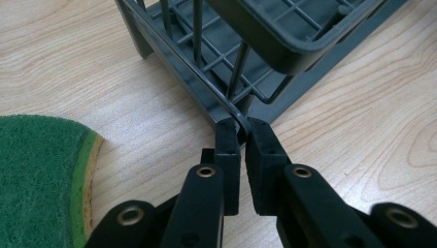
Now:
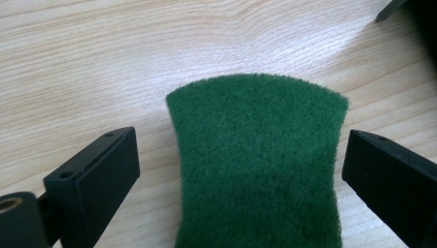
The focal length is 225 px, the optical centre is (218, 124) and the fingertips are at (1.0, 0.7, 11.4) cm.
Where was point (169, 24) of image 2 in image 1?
out of view
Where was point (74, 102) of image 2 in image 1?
out of view
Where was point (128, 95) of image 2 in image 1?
out of view
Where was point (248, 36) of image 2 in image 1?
[32, 85]
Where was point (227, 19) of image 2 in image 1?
[12, 73]
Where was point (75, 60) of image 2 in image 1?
out of view
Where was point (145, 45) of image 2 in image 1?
out of view
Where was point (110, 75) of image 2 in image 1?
out of view
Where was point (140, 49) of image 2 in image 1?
out of view
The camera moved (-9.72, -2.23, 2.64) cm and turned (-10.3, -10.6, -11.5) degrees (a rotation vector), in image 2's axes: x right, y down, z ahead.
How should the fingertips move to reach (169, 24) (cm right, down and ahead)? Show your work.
Same point in image 1: out of view, so can't triangulate
Depth by eye ≈ 12.6 cm
Right of the camera = (x - centre x) * depth / focal length = (169 - 218) * 12.6 / 225 = -2.7 cm
Down from the camera = (y - centre y) * depth / focal length = (24 - 124) * 12.6 / 225 = -5.6 cm
From the fingertips = (right, down, depth) - fingertips = (-2.7, -5.6, 12.6) - (1.0, 0.7, 11.4) = (-3.7, -6.3, 1.2) cm
Would the fingertips close on that exact spot? no
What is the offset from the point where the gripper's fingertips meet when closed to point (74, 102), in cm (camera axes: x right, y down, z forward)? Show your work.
Same point in image 1: out of view, so can't triangulate
Depth by eye ≈ 12.2 cm
Right of the camera = (x - centre x) * depth / focal length = (74 - 218) * 12.2 / 225 = -7.8 cm
Down from the camera = (y - centre y) * depth / focal length = (102 - 124) * 12.2 / 225 = -1.2 cm
From the fingertips = (right, down, depth) - fingertips = (-7.8, -1.2, 12.2) - (1.0, 0.7, 11.4) = (-8.8, -1.9, 0.8) cm
Would the fingertips close on that exact spot? no
